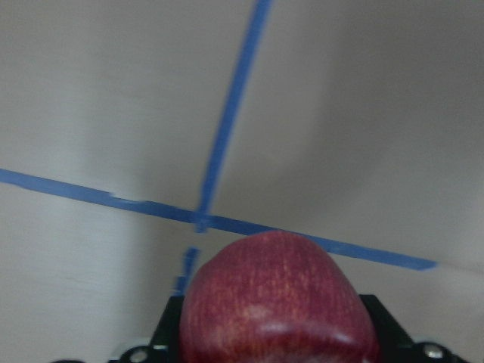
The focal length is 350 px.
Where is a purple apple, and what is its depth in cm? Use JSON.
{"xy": [271, 300], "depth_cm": 12.8}
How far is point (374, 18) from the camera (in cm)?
22.6
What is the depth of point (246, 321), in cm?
12.6
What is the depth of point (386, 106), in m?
0.241
